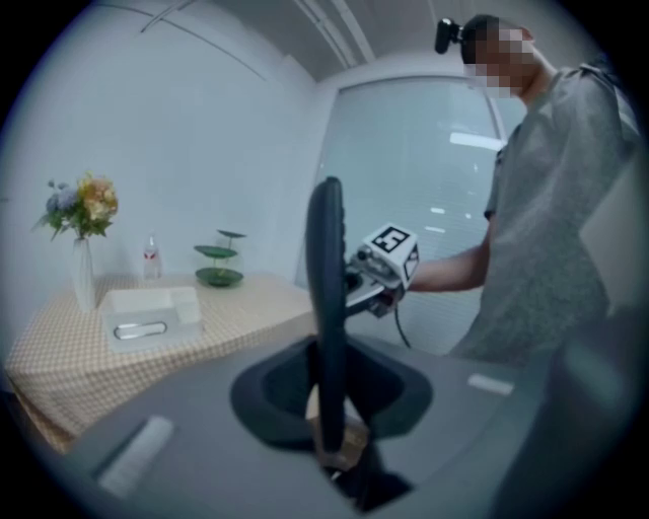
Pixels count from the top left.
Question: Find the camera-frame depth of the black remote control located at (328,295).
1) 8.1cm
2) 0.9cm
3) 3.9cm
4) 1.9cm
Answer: 1) 8.1cm

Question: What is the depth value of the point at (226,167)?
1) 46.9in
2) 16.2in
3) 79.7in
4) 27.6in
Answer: 4) 27.6in

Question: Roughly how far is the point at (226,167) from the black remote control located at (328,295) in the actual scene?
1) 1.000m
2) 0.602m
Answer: 1) 1.000m

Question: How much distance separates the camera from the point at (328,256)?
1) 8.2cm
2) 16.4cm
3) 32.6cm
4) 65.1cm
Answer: 1) 8.2cm

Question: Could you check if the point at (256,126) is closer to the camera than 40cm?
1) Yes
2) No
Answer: 2) No

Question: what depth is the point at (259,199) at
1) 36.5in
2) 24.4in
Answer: 1) 36.5in

